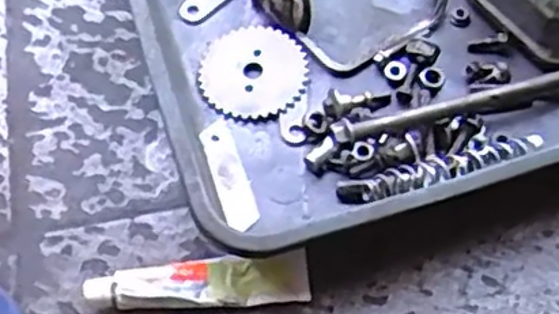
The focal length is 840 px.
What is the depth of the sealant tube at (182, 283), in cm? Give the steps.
Opposite edges: (84, 297), (308, 276)
Actual span ≈ 11.6 cm
Span in the image = √((308 − 84)² + (297 − 276)²) = 225 px
Distance from the camera = focal length × actual span / span in the image = 840 × 11.6 / 225 = 43.3 cm
